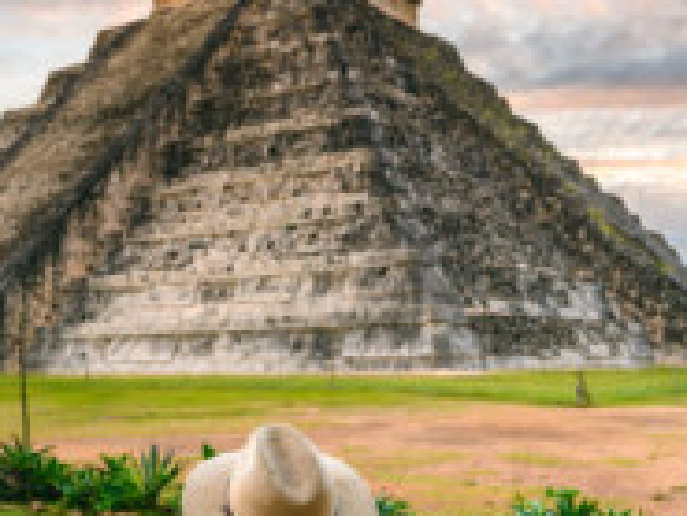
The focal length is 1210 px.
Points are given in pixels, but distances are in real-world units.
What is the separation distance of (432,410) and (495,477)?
300 inches

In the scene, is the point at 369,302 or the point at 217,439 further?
the point at 369,302

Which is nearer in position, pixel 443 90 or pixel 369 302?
pixel 369 302

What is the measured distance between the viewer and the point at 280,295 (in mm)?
26960

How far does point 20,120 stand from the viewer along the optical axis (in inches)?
1508

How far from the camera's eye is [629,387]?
2448 cm

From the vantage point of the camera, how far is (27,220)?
3060cm

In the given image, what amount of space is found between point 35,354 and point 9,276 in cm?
195

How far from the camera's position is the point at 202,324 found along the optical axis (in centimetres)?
2712

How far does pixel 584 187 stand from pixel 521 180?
5111mm

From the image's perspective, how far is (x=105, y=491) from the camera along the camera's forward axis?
8728 mm

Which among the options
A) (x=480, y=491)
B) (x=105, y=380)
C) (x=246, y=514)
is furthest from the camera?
(x=105, y=380)

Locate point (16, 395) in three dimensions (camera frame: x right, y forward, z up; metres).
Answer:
(-5.95, 21.43, -2.48)

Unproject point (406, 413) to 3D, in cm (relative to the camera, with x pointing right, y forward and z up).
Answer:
(90, 1800, -232)

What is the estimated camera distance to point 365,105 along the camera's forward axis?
30911 mm

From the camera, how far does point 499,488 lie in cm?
1026

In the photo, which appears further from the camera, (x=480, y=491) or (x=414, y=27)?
(x=414, y=27)

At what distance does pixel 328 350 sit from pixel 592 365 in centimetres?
657

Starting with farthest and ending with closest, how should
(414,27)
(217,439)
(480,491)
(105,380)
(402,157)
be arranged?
(414,27) > (402,157) > (105,380) > (217,439) > (480,491)

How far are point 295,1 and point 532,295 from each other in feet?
42.6

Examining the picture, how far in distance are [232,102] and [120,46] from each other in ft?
26.8

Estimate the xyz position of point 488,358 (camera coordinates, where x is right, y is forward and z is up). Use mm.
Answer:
(2931, 25275, -2090)

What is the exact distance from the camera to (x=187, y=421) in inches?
661
